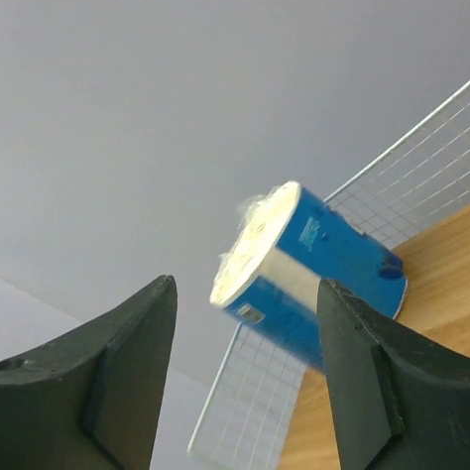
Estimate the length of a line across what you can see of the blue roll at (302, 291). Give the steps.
True size: about 9.6 cm
Edge pixels: (271, 341), (347, 223)
Apparent size = sqrt((347 - 271)^2 + (341 - 223)^2) = 140 px
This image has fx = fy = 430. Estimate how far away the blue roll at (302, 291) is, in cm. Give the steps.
Distance = focal length * true size / apparent size = 430 * 9.6 / 140 = 29.5 cm
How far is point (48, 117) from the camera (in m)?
0.513
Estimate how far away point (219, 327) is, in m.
0.737
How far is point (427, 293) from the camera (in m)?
0.280
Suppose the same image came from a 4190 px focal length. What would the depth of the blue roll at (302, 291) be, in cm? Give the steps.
Distance = focal length * true size / apparent size = 4190 * 9.6 / 140 = 287.3 cm
